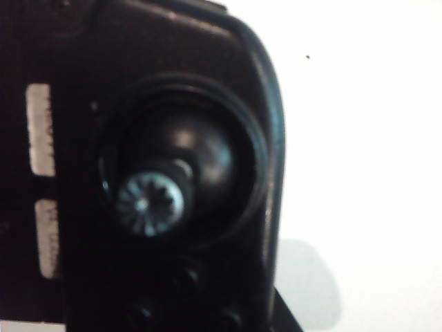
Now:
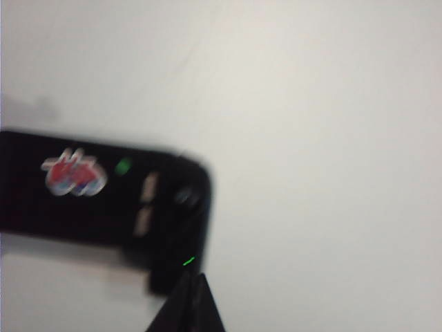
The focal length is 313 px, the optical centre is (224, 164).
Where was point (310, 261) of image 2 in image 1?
out of view
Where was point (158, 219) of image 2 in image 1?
[82, 259]
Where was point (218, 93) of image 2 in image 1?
out of view
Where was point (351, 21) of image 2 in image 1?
out of view
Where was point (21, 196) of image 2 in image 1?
out of view
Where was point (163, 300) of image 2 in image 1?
out of view
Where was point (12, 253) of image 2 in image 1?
out of view
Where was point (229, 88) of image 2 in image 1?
out of view
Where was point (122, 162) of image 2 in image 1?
out of view
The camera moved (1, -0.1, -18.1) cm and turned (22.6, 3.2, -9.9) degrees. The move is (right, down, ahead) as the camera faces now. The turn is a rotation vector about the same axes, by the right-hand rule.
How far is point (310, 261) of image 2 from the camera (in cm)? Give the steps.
In image 1: out of view, so can't triangulate
Estimated depth ≈ 27.0 cm
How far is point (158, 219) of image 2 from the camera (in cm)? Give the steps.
In image 1: (82, 259)
Lens distortion: small
With the camera's turn undone = (82, 259) rotated by (-22.6, -3.2, 9.9) degrees = (-5, 389)
Parallax in y = 389 − 219 = 170 px
Pixels from centre = 389 − 164 = 225 px
Depth = (focal length × move down − pixels from centre × move ahead) ÷ parallax = (313 × (-0.1) − 225 × (-18.1)) ÷ 170 = (-31.3 − (-4072.5)) ÷ 170 = 4041.2 ÷ 170 = 23.8 cm
